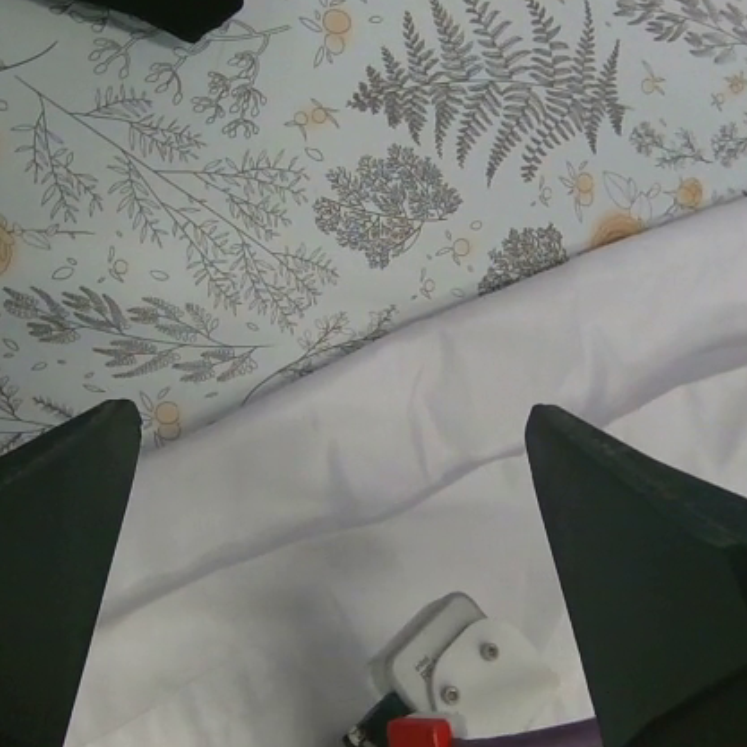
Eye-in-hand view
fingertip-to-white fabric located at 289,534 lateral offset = left: 2 cm
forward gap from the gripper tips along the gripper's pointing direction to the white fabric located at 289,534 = 6 cm
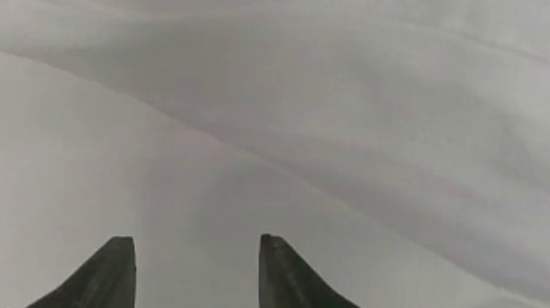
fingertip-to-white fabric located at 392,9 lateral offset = right: 5 cm
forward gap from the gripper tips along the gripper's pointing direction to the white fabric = 6 cm
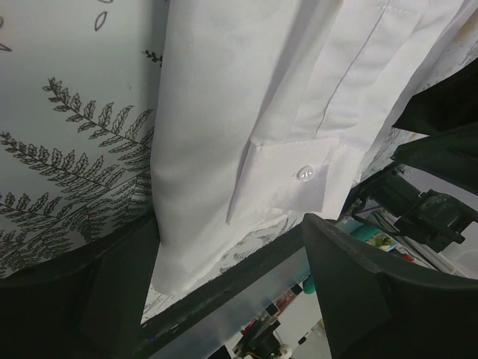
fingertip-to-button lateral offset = right: 5 cm
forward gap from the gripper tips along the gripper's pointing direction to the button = 5 cm
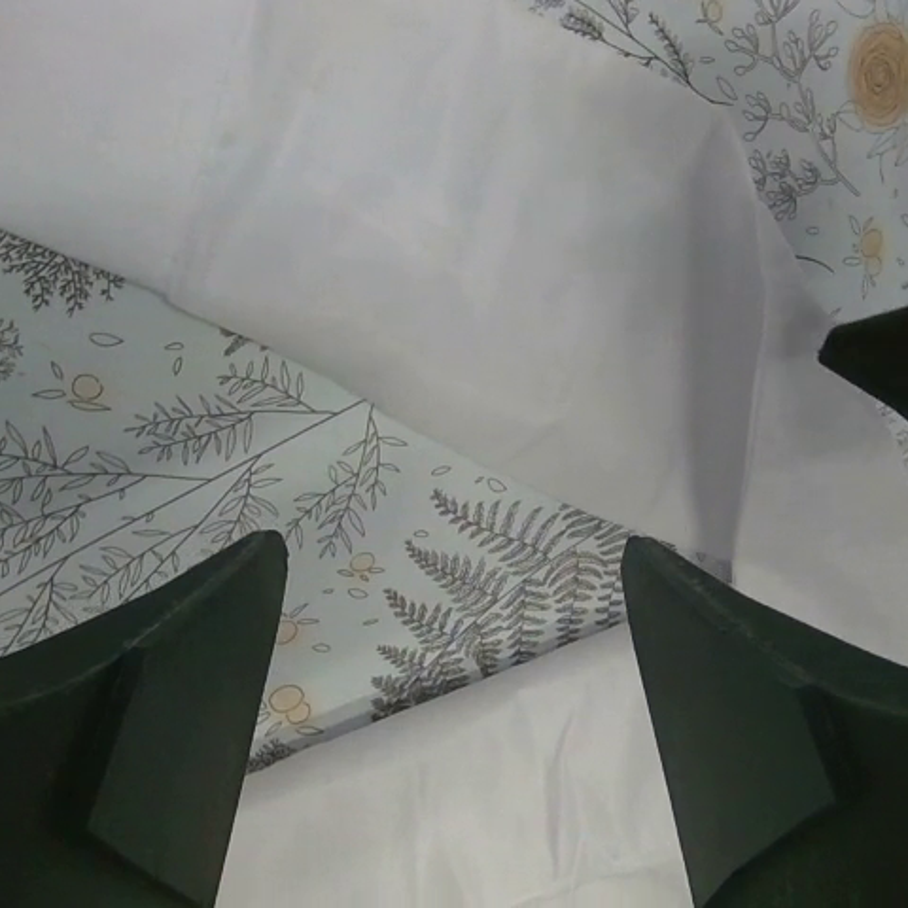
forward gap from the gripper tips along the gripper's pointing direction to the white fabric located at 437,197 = 13 cm
